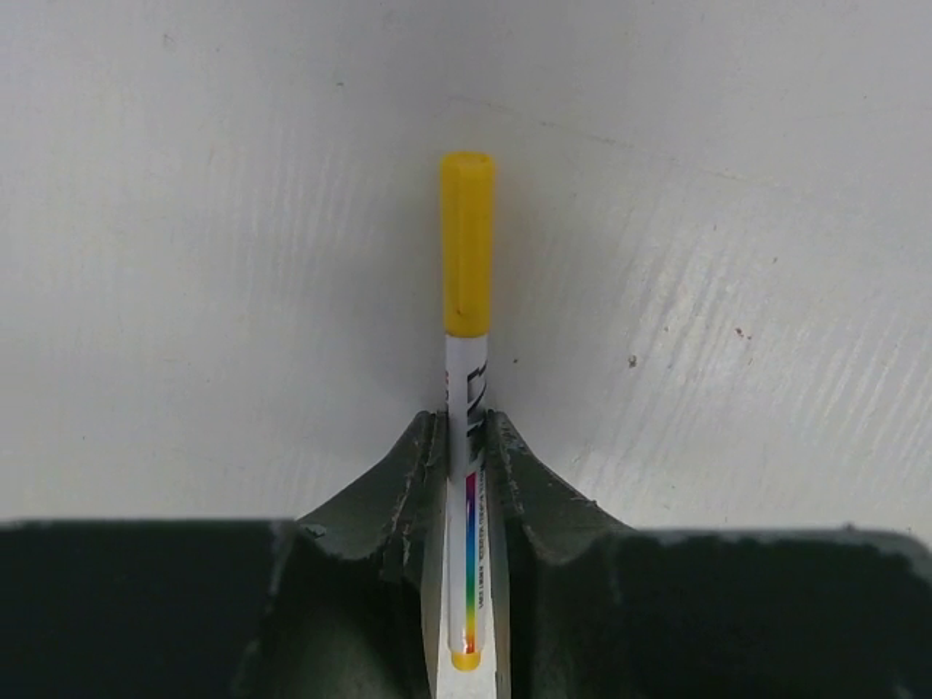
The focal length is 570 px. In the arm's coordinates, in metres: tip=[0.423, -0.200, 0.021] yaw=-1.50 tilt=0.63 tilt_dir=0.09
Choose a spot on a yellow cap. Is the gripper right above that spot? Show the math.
Yellow cap: at (468, 174)
Going straight down, the gripper lands at: (467, 424)
Offset right in the picture: about 0.000 m
Offset up in the picture: about 0.062 m
Picture right, in the arm's axes = (cos(yaw), sin(yaw)) = (cos(-1.50), sin(-1.50)) = (0.071, -0.997)
Picture up, in the arm's axes = (-sin(yaw), cos(yaw)) = (0.997, 0.071)
Move = offset right * picture right + offset up * picture up = 0.000 * (0.071, -0.997) + 0.062 * (0.997, 0.071) = (0.062, 0.004) m
Goal = tip + move = (0.423, -0.200) + (0.062, 0.004) = (0.485, -0.196) m
Distance to move = sqrt(0.062^2 + 0.004^2) = 0.062 m
Lined up (within 0.02 m)? 0.062 >= 0.02, so no
